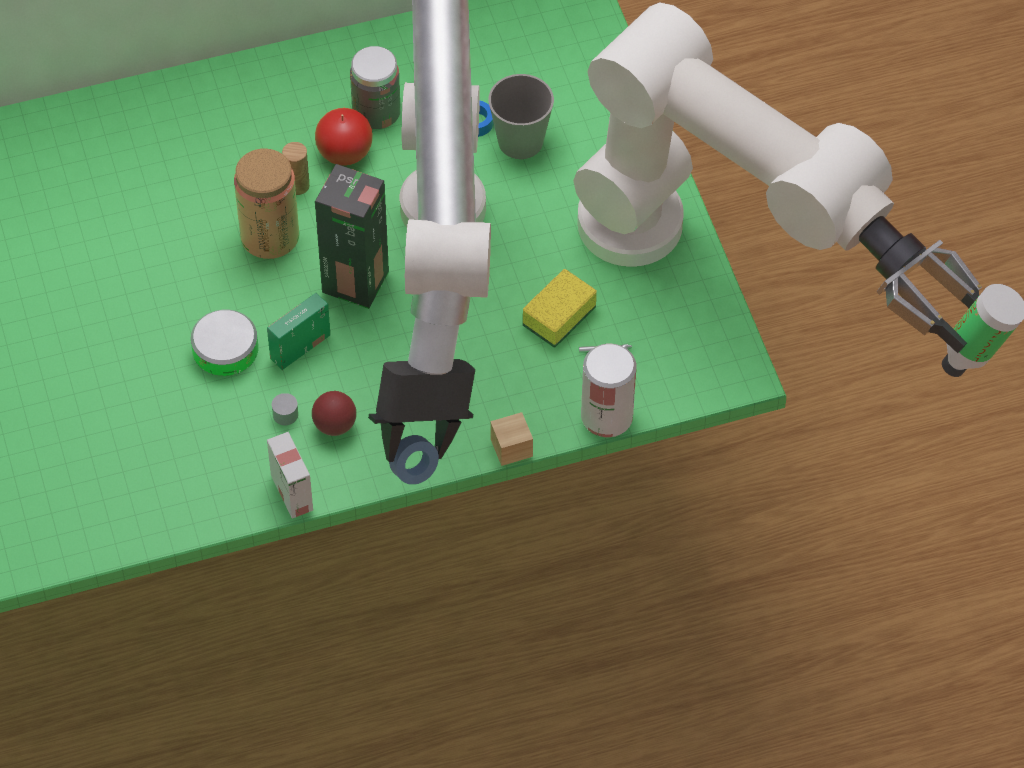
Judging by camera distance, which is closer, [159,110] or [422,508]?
[159,110]

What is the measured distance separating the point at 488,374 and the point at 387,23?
0.599 m

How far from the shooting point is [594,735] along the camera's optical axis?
438.1 cm

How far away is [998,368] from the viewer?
472.9cm

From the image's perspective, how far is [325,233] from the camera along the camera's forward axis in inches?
153.04

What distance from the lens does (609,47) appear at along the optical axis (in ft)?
12.285

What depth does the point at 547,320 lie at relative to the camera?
3.936m

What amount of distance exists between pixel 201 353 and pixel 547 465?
463mm

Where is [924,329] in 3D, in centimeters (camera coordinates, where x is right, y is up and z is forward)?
(49.1, 6.5, 366.2)

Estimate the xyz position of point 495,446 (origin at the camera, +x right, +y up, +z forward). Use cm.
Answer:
(-2.1, -7.8, 386.2)

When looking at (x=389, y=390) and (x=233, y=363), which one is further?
(x=233, y=363)

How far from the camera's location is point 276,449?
3.772 m

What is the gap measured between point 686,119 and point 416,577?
105.1 cm

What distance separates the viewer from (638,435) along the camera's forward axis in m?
3.889

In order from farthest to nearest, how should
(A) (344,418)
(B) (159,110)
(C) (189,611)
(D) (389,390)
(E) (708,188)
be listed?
(E) (708,188) > (C) (189,611) > (B) (159,110) > (A) (344,418) > (D) (389,390)

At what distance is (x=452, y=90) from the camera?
140.99 inches

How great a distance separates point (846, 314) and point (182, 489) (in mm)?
1348
